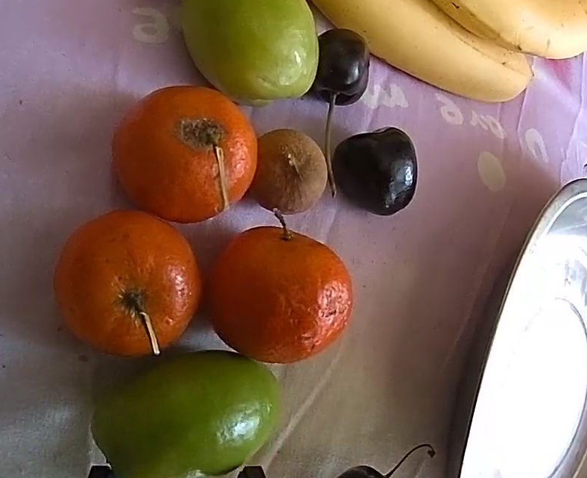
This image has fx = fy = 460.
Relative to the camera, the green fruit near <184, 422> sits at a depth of 10 centimeters.
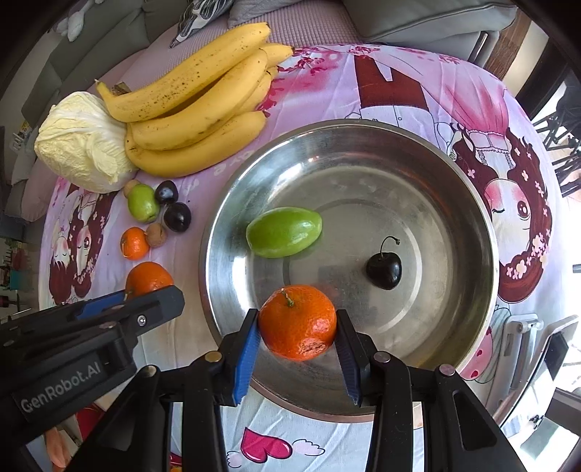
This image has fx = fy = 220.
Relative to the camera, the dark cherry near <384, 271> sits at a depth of 15 centimeters.
